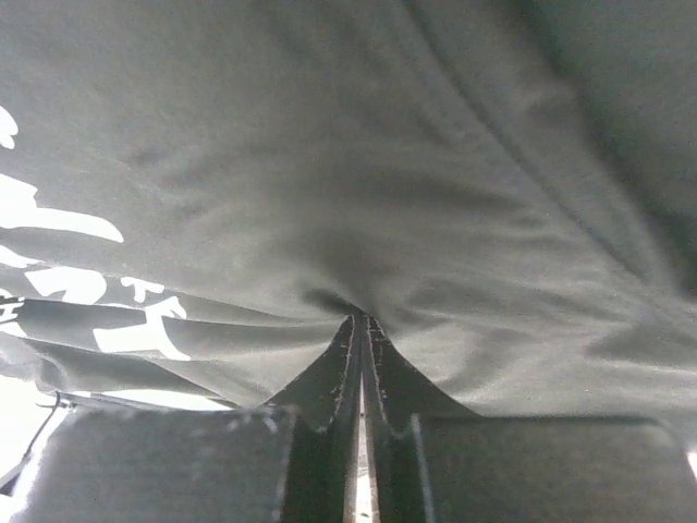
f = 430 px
Estimate the distance from the camera to pixel (410, 159). Roughly is fine. Write numbers in words. -> One hundred eight millimetres.
How far from pixel (196, 17) is pixel (243, 487)? Roughly is fine. Write numbers in words. -> Eighty-nine millimetres.
What depth does the camera see pixel (523, 17) at? Roughly is fine. Write numbers in words. -> Seventy-six millimetres.
What depth would a depth sensor at the camera report for pixel (640, 191)? Roughly is fine. Write numbers in words. -> Ninety-seven millimetres.
Which is closer to the camera if you compare pixel (243, 487) and pixel (657, 108)? -> Pixel (243, 487).
What's the range from the camera to pixel (343, 65)? Roughly is fine. Write numbers in words. -> Ninety millimetres.
Distance between pixel (657, 108) and pixel (640, 191) please
Roughly is fine. Write numbers in words. -> Twenty-two millimetres.
